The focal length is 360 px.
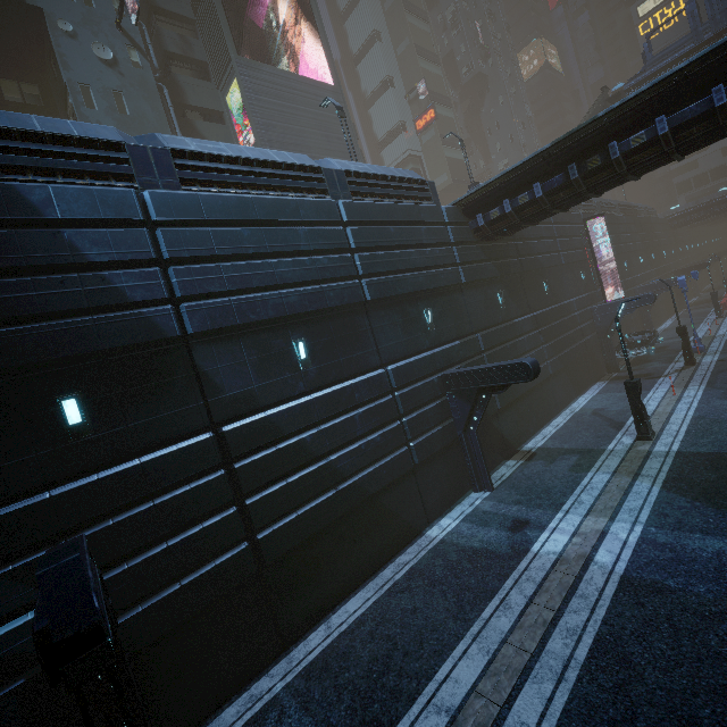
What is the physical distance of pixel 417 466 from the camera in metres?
13.1

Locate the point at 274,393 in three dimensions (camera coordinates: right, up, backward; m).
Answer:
(-2.48, -0.84, -10.09)

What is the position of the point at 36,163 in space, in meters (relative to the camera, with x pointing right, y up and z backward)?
(-6.96, 4.27, -7.75)

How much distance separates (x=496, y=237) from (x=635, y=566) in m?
14.1

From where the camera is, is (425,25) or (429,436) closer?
(429,436)

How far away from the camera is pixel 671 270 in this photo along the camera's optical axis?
151 ft

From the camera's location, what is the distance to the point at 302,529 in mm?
9789

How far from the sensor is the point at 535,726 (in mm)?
6043

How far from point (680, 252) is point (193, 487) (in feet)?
230

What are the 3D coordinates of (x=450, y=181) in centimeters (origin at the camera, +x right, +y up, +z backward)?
(1144, 2400, -4784)

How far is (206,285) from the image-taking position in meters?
9.16

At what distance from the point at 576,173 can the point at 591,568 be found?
43.4ft

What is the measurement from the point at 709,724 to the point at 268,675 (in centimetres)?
835

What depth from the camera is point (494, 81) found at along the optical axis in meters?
56.9

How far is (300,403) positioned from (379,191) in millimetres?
9306

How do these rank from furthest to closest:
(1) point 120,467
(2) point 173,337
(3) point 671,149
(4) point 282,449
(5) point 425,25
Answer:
(5) point 425,25 → (3) point 671,149 → (4) point 282,449 → (2) point 173,337 → (1) point 120,467

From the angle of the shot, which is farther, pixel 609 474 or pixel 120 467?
pixel 609 474

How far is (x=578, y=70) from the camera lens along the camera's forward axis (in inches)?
3063

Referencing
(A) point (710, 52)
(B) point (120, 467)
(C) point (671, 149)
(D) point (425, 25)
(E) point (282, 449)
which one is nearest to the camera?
(B) point (120, 467)

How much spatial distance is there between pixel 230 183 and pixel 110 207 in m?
3.51

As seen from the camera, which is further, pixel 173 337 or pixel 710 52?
pixel 710 52

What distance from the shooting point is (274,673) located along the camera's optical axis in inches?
342

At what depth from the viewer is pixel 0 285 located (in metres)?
6.78
